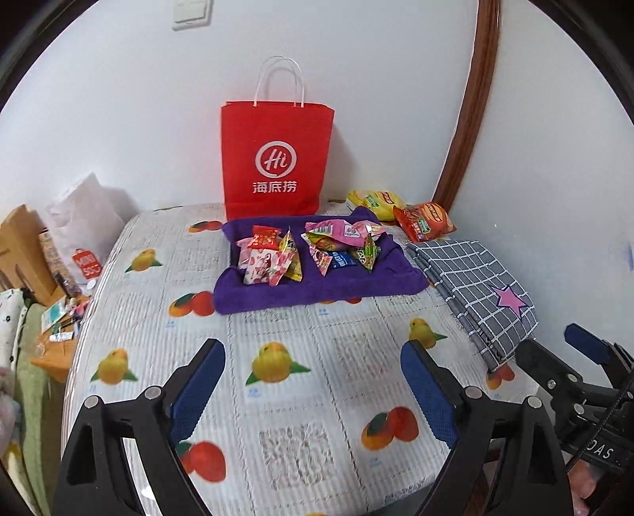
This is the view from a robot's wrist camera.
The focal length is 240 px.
> Where in the image do you see a yellow chip bag, and how far from the camera (in cm)?
(374, 198), 61.9 centimeters
> Quick one: depth of the spot at (309, 295)? Report lengths in cm. Just the number.
38.7
> For the spot at (340, 161) and the spot at (427, 279), which is farther from the camera?
spot at (340, 161)
> Find a red paper bag and give the pixel.
(277, 158)
> Does the photo show a folded grey checked cloth?
yes
> Which sits closer to the camera, the snack packets at (312, 250) or the spot at (430, 403), in this frame?
spot at (430, 403)
